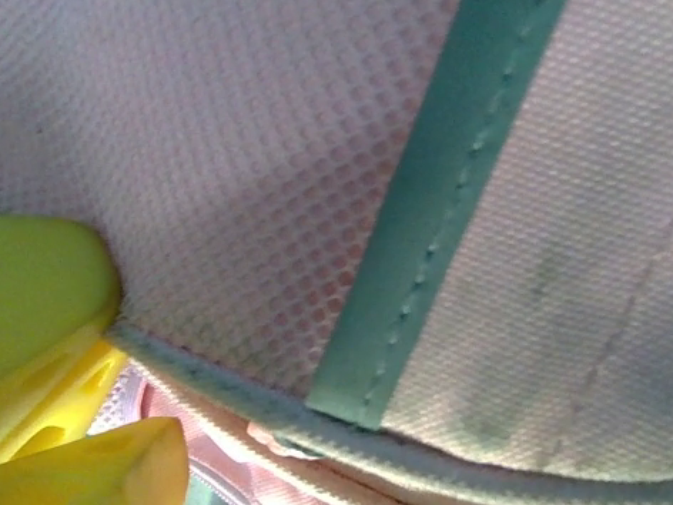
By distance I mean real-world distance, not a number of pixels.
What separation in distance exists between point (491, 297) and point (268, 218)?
0.096 ft

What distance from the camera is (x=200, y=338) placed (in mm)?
75

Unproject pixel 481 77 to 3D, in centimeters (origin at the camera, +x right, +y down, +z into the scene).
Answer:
(1.5, -1.8, 5.7)

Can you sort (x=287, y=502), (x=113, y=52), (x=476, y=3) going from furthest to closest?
(x=287, y=502), (x=113, y=52), (x=476, y=3)

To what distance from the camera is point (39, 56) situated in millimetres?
84

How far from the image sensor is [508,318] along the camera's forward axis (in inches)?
2.39

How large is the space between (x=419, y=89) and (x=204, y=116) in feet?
0.096

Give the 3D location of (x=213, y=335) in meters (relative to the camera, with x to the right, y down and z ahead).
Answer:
(-0.016, 0.011, 0.075)

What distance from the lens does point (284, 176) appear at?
2.76 inches

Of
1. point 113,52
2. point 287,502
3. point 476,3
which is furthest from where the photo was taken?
point 287,502

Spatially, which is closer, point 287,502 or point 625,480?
point 625,480

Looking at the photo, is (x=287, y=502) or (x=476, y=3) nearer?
(x=476, y=3)

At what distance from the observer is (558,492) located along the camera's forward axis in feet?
0.207

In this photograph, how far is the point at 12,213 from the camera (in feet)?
0.301

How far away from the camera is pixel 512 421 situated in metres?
0.063

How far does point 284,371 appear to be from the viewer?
0.071m

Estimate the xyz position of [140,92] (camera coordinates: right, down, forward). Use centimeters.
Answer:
(-2.7, -2.2, 7.7)

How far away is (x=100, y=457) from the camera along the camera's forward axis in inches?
3.09

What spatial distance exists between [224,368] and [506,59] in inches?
1.99

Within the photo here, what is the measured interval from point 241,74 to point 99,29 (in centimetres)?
2.5

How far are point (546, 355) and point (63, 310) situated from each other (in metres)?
0.061

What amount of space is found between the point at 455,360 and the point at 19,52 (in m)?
0.078

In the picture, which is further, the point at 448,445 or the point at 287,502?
the point at 287,502
